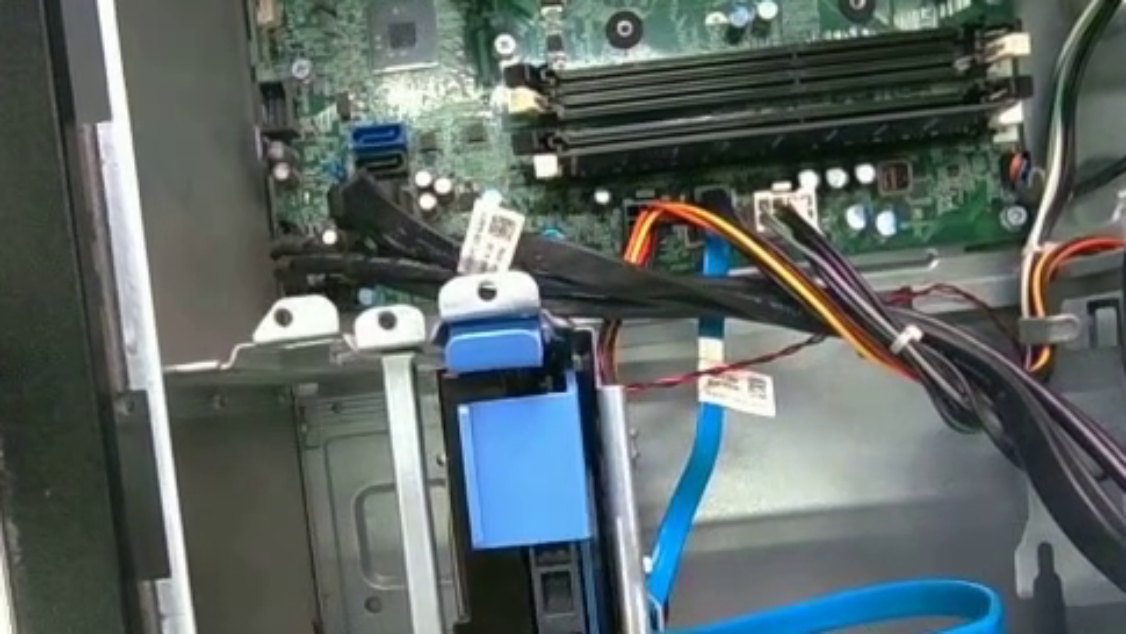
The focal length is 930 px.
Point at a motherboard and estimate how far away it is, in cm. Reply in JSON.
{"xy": [581, 42], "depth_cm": 29.6}
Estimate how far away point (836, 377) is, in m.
0.318
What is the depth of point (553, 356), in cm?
17.0
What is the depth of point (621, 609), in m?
0.173
